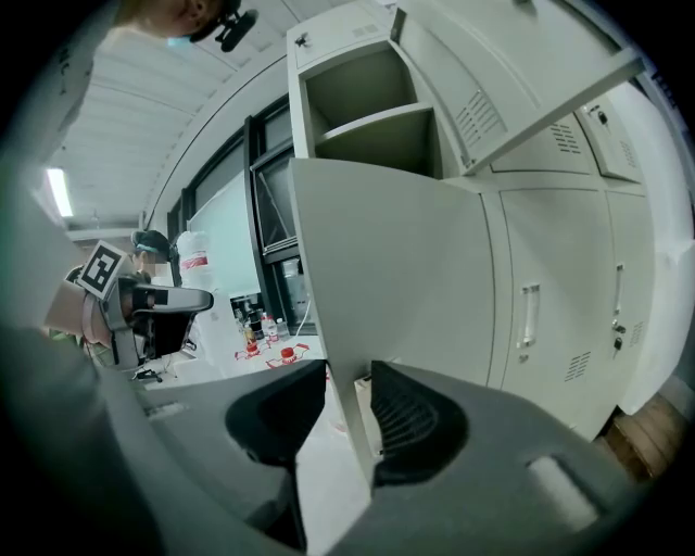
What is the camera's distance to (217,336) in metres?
0.903

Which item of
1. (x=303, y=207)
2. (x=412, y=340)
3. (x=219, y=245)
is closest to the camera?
(x=303, y=207)

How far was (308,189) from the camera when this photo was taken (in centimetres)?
9.9

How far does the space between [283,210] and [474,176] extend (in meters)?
1.408

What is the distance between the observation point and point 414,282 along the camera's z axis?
12.2 cm

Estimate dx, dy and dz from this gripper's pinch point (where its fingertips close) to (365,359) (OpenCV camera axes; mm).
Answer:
(18, 6, 2)

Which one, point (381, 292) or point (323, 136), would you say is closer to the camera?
point (381, 292)

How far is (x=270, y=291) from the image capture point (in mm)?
1293

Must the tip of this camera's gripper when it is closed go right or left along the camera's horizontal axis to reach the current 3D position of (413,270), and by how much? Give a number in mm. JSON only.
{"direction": "right", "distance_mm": 56}

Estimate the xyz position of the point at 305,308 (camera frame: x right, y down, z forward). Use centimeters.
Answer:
(-40.1, 29.7, 145.9)

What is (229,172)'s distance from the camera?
145.4 centimetres

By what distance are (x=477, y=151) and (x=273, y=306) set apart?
1.453 m

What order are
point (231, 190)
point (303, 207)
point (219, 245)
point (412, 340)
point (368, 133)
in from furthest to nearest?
1. point (219, 245)
2. point (231, 190)
3. point (368, 133)
4. point (412, 340)
5. point (303, 207)

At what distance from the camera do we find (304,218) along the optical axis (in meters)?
0.100

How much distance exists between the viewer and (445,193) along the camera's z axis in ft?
0.461

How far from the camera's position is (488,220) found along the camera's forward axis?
0.189m

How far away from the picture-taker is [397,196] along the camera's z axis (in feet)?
0.389

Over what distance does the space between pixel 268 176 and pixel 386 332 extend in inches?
65.50

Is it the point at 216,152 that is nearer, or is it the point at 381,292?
the point at 381,292

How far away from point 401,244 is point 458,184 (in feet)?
0.596

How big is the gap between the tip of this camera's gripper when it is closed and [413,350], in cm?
6.1

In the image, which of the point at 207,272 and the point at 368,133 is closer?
the point at 368,133

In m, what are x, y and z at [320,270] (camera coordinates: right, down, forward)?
(-0.018, -0.004, 0.104)

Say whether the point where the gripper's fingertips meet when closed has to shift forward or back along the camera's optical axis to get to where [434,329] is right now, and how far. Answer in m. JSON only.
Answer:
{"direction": "forward", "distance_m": 0.023}

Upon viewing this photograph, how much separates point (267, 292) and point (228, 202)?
1122 millimetres

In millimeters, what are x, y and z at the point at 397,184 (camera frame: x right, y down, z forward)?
(39, -74, 119)

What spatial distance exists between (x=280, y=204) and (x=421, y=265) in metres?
1.477
